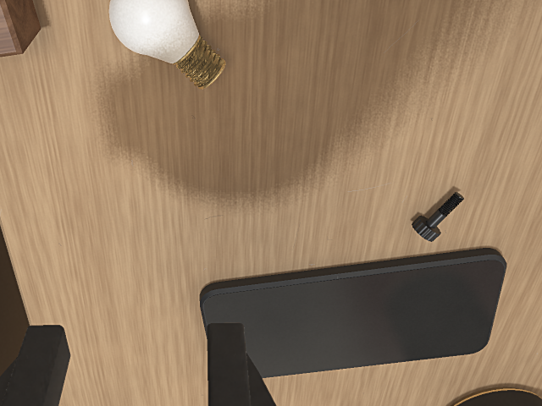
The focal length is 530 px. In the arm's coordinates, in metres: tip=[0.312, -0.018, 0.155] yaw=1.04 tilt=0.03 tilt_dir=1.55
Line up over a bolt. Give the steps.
Bolt: at (436, 218)
Going straight down, the gripper lands at: (158, 111)
Error right in the picture ~ 0.120 m
Error up in the picture ~ -0.051 m
Picture right, in the arm's axes = (cos(yaw), sin(yaw)) = (cos(1.04), sin(1.04)) = (0.506, 0.862)
Picture up, in the arm's axes = (-sin(yaw), cos(yaw)) = (-0.862, 0.506)
Move = error right * picture right + error up * picture up = 0.120 * (0.506, 0.862) + (-0.051) * (-0.862, 0.506) = (0.105, 0.078) m
Target = tip + move = (0.312, -0.018) + (0.105, 0.078) = (0.417, 0.060) m
Distance to move = sqrt(0.105**2 + 0.078**2) = 0.131 m
Already lined up (within 0.02 m)? 0.131 >= 0.02, so no
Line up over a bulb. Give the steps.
Bulb: at (166, 36)
Going straight down, the gripper lands at: (158, 111)
Error right in the picture ~ 0.006 m
Error up in the picture ~ 0.037 m
Picture right, in the arm's axes = (cos(yaw), sin(yaw)) = (cos(1.04), sin(1.04)) = (0.506, 0.862)
Picture up, in the arm's axes = (-sin(yaw), cos(yaw)) = (-0.862, 0.506)
Move = error right * picture right + error up * picture up = 0.006 * (0.506, 0.862) + 0.037 * (-0.862, 0.506) = (-0.029, 0.024) m
Target = tip + move = (0.312, -0.018) + (-0.029, 0.024) = (0.283, 0.006) m
Distance to move = sqrt((-0.029)**2 + 0.024**2) = 0.038 m
Already lined up (within 0.02 m)? 0.038 >= 0.02, so no
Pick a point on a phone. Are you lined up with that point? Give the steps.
Phone: at (362, 311)
Going straight down, the gripper lands at: (158, 111)
Error right in the picture ~ 0.097 m
Error up in the picture ~ -0.108 m
Picture right, in the arm's axes = (cos(yaw), sin(yaw)) = (cos(1.04), sin(1.04)) = (0.506, 0.862)
Picture up, in the arm's axes = (-sin(yaw), cos(yaw)) = (-0.862, 0.506)
Move = error right * picture right + error up * picture up = 0.097 * (0.506, 0.862) + (-0.108) * (-0.862, 0.506) = (0.142, 0.029) m
Target = tip + move = (0.312, -0.018) + (0.142, 0.029) = (0.454, 0.011) m
Distance to move = sqrt(0.142**2 + 0.029**2) = 0.145 m
Lined up (within 0.02 m)? 0.145 >= 0.02, so no
